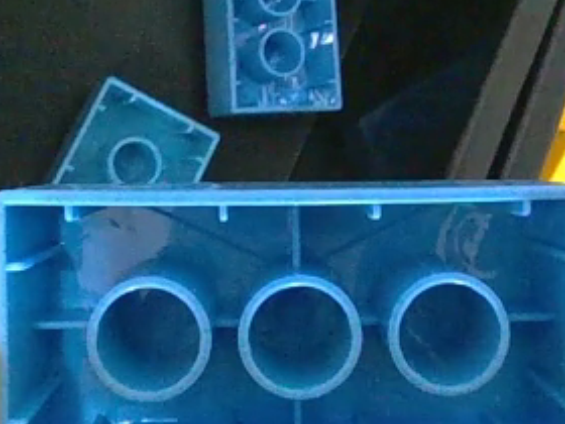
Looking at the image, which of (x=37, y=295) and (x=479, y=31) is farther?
(x=479, y=31)

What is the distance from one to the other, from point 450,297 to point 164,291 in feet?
0.109

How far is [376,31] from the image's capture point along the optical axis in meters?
0.233

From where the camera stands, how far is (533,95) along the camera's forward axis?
17.2 centimetres

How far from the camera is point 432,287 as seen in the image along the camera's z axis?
0.306 feet

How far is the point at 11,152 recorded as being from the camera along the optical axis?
200mm

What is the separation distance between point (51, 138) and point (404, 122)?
0.090 m

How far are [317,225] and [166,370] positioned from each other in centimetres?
2.4

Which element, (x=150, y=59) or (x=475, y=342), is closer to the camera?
(x=475, y=342)

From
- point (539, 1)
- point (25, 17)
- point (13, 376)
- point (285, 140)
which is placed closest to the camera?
point (13, 376)

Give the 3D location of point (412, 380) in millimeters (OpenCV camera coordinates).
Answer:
(14, 18, 89)

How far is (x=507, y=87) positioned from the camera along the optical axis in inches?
6.67

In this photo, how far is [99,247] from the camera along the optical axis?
92 millimetres

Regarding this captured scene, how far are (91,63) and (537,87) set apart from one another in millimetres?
113

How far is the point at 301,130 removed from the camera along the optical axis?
0.232m

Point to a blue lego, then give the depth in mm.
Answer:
[293, 338], 95 mm

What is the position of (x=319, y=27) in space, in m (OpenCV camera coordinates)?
(0.010, -0.050, 0.211)

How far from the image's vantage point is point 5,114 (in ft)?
0.652
